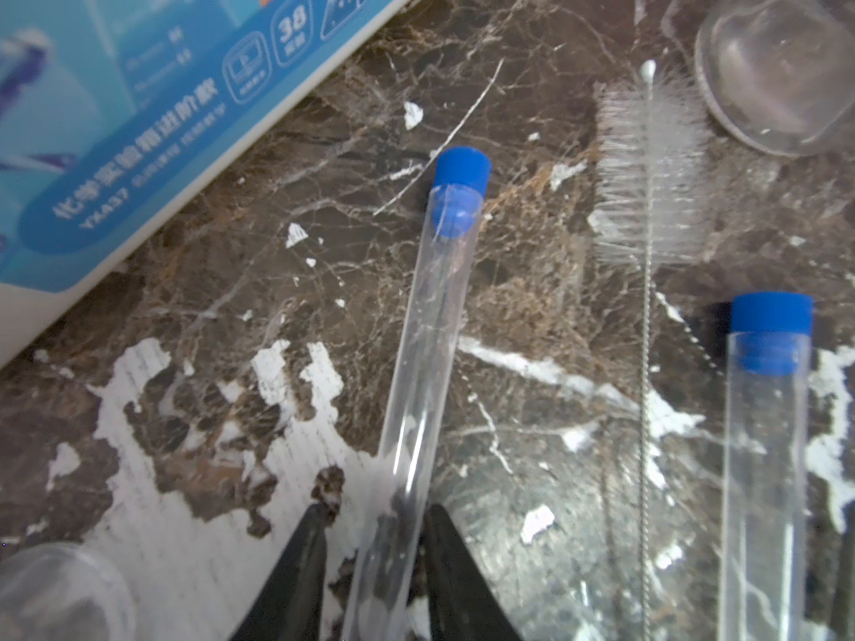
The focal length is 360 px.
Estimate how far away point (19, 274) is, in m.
0.074
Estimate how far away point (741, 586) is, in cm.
9.9
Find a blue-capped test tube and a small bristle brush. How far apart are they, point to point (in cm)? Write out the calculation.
Blue-capped test tube: pixel (400, 484), depth ≈ 9.9 cm
Small bristle brush: pixel (646, 219), depth ≈ 11.2 cm
Offset across the image ≈ 10.6 cm
Depth offset = 11.2 − 9.9 = 1.3 cm
Distance = √(offset across the image² + depth offset²) = √(10.6² + 1.3²) = 10.7 cm
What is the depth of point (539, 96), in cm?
11.7
